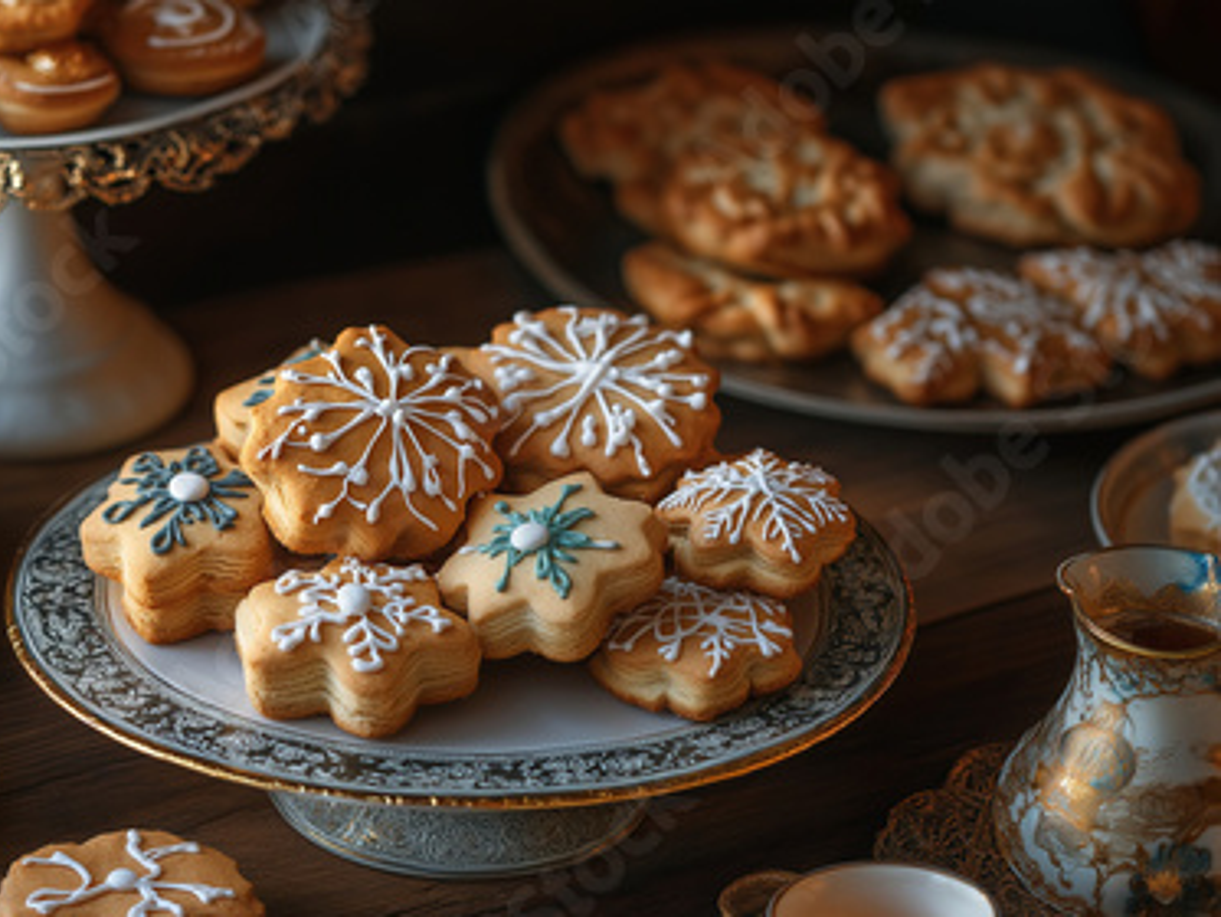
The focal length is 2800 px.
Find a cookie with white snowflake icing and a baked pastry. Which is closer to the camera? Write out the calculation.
Cookie with white snowflake icing: pixel (371, 447), depth ≈ 81.8 cm
Baked pastry: pixel (1039, 155), depth ≈ 117.8 cm
Comparison: 81.8 < 117.8
Closer: cookie with white snowflake icing
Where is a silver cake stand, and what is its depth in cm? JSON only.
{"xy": [459, 751], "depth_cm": 79.4}
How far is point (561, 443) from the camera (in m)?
0.846
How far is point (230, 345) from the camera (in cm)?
112.3
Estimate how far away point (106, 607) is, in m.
0.843
